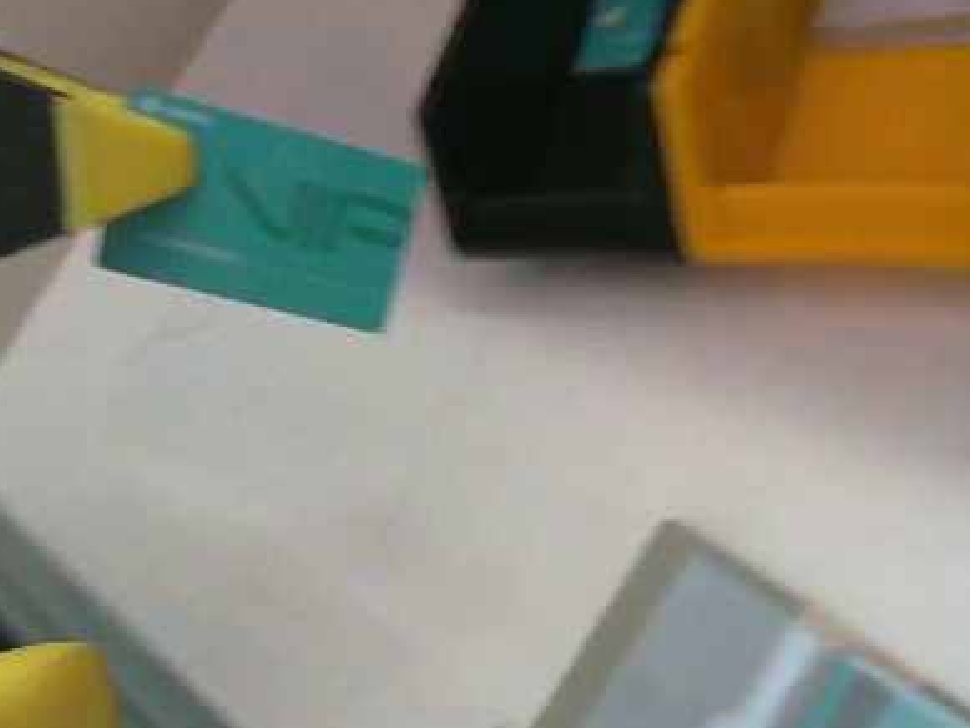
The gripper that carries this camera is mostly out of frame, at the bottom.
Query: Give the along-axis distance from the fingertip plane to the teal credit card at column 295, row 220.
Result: Around 20 cm.
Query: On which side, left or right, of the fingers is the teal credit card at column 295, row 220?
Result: Left.
